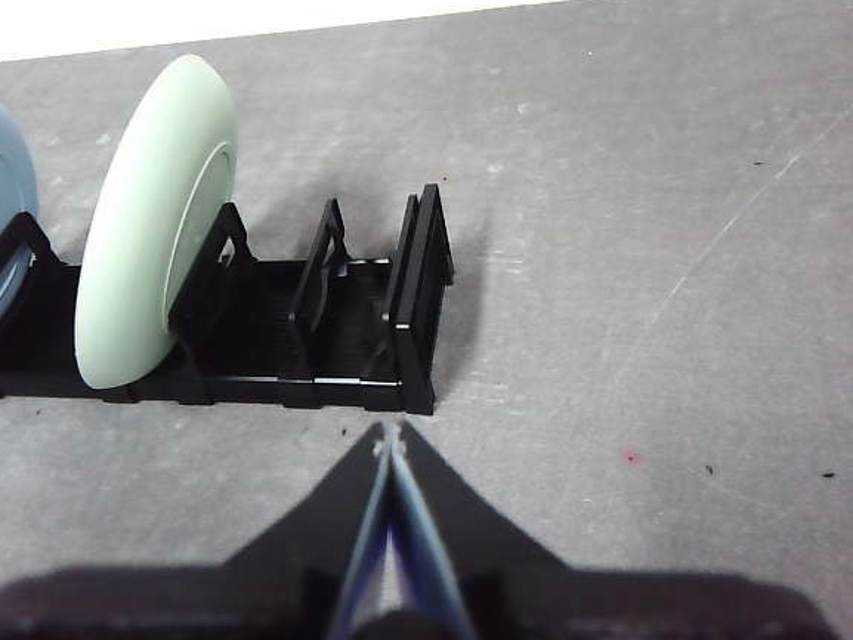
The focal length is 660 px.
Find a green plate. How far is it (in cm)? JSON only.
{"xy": [155, 216], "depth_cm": 31.1}
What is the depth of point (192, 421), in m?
0.42
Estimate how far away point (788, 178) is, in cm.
45.5
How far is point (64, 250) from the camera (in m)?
0.57
